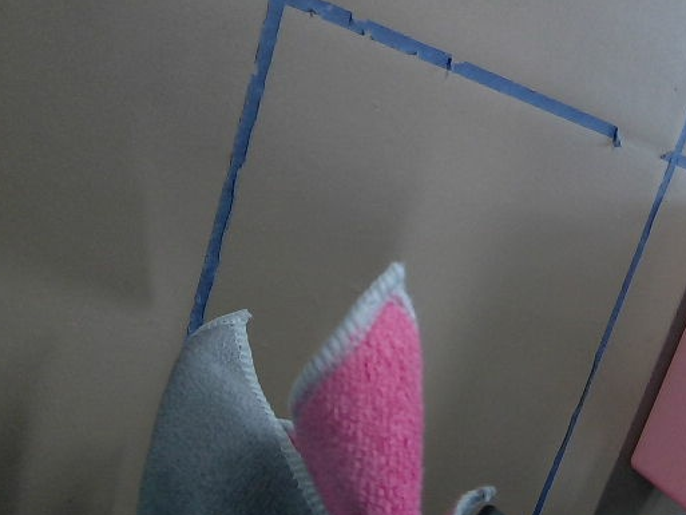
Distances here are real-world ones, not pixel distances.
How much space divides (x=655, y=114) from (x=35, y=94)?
0.470 meters

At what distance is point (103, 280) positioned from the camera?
1.152ft

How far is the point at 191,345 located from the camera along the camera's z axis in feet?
0.808

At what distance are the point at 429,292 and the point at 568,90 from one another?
0.186 metres

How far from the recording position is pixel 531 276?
51.2 centimetres

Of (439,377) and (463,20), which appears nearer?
(463,20)

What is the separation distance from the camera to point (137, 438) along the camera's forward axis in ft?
1.271

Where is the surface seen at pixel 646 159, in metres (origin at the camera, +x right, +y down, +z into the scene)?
(0.262, -0.084, 0.537)

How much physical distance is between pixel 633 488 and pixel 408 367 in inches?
25.07

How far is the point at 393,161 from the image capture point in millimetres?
418

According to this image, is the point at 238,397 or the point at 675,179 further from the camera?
the point at 675,179

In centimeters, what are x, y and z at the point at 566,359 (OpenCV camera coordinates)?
(20.5, 9.3, 56.5)

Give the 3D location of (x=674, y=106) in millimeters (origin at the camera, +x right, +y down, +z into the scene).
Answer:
(285, -130, 535)

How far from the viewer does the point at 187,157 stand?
1.162 feet

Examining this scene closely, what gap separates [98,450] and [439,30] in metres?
0.340

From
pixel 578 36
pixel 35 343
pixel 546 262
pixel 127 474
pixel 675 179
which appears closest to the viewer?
pixel 35 343

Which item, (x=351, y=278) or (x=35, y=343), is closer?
(x=35, y=343)

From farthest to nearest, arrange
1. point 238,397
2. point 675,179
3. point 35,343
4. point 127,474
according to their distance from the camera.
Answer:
point 675,179 → point 127,474 → point 35,343 → point 238,397

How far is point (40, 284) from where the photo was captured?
0.336m

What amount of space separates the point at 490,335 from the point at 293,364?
6.91 inches

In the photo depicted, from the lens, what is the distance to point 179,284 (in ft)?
1.224

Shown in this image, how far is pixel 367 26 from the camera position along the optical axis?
1.255 feet

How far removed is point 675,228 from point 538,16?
0.268 m
